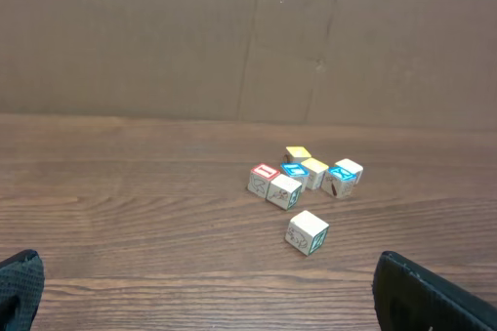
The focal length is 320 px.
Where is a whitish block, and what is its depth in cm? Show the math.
Location: (307, 231)
Edge pixels: (290, 222), (322, 243)
Size in the image = √((322 - 290)² + (243 - 222)²) = 38 px
Real size ≈ 4.1 cm
Distance = focal length · real size / size in the image = 320 · 4.1 / 38 = 34.5 cm
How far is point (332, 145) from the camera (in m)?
0.57
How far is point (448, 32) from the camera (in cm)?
59.8
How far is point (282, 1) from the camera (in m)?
0.54
